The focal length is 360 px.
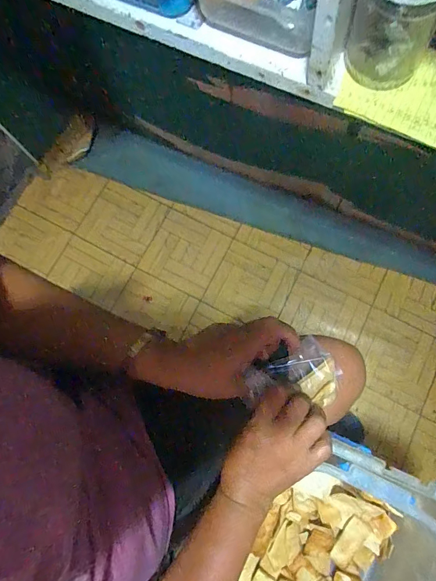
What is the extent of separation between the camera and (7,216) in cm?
117.8

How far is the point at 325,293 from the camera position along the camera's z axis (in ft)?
3.153

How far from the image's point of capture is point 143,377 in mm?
351

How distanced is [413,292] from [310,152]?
0.460 m

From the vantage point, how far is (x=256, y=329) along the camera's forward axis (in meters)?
0.358

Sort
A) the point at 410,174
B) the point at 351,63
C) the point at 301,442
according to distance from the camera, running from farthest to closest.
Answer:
the point at 410,174 → the point at 351,63 → the point at 301,442

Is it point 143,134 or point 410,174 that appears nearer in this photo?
point 410,174

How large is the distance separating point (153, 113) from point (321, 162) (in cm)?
46.3

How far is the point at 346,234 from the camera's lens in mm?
1019

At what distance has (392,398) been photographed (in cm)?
85.1

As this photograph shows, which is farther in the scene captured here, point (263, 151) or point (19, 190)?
point (19, 190)

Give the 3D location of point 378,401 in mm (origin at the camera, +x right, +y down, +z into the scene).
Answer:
(417, 286, 856)

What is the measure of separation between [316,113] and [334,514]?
2.681 feet

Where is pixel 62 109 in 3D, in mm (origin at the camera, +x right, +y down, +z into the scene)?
(-396, -470, 1047)

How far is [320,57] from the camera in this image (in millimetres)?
336

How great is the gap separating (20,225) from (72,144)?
284 millimetres

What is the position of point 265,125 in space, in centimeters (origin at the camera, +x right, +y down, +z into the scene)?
(12.5, -39.9, 90.3)

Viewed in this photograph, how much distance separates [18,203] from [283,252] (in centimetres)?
79.6

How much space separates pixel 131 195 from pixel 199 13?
758 mm

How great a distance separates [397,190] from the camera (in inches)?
35.44

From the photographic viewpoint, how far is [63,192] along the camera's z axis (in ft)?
3.802

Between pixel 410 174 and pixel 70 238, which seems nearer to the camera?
pixel 410 174

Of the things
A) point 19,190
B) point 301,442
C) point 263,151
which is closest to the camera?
point 301,442
